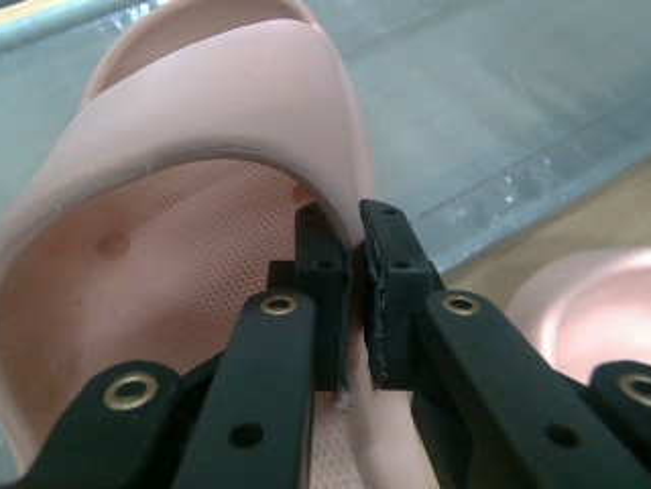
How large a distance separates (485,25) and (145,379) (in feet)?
0.851

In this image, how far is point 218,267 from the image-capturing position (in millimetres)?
145

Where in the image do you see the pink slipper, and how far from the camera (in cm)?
(194, 133), 8.7 cm

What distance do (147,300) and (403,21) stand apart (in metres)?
0.209

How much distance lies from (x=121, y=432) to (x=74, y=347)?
0.269 feet

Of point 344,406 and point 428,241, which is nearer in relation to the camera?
point 344,406

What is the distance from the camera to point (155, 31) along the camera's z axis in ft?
0.531

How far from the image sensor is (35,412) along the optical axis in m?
0.102

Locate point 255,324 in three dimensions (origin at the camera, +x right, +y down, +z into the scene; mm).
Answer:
(-12, 13, 72)

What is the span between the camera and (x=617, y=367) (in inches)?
2.57

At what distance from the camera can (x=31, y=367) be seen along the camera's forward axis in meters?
0.104

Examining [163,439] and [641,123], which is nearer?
[163,439]

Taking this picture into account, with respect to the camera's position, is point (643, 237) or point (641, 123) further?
point (641, 123)

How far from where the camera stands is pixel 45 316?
111 millimetres

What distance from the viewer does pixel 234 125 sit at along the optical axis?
0.090m

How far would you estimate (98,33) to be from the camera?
25.7 cm

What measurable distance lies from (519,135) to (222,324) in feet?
0.528

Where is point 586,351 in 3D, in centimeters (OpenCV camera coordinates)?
(8.4, 3.4, 14.3)
